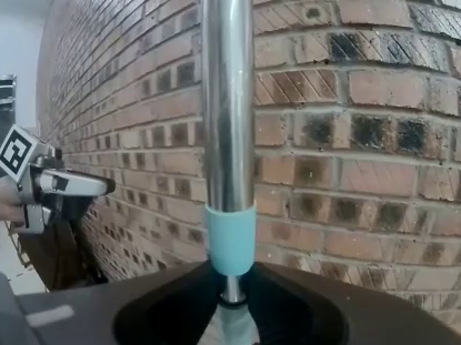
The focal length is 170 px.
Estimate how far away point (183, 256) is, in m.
0.439
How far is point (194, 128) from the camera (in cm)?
31.8
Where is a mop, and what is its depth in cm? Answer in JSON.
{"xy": [227, 69], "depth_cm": 6.0}
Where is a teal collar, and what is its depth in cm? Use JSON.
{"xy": [227, 241], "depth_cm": 8.2}
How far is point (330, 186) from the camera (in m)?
0.233
